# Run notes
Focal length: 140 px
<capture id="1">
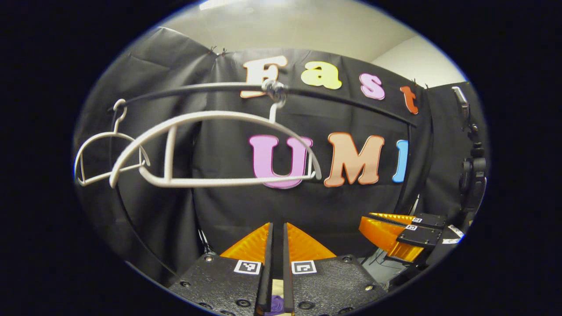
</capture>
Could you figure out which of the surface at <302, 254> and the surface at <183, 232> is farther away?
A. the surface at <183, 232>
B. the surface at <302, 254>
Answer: A.
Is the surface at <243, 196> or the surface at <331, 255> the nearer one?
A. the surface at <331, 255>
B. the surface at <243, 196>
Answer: A.
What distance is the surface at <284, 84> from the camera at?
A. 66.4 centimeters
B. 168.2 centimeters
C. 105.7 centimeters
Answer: A.
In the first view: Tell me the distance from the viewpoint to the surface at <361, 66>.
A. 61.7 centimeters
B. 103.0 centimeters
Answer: A.
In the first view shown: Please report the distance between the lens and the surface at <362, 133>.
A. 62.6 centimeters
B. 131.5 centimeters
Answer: A.
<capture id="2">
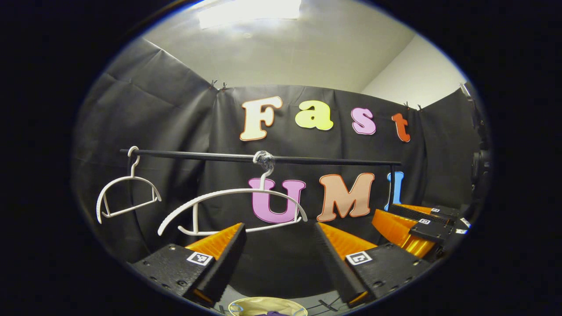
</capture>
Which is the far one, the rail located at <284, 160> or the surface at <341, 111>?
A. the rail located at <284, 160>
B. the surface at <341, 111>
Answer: B.
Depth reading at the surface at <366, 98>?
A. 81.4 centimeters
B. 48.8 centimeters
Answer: A.
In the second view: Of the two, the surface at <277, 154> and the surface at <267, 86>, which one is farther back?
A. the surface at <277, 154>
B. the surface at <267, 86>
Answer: B.
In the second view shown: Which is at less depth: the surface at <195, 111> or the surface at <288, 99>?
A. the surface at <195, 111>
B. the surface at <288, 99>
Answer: A.
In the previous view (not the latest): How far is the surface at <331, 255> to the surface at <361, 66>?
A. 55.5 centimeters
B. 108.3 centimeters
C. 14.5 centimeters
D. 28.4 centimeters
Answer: B.
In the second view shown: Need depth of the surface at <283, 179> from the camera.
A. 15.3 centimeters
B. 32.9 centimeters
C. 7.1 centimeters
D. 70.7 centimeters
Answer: D.
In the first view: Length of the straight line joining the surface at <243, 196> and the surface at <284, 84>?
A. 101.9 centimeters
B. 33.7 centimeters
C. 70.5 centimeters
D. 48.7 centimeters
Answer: C.
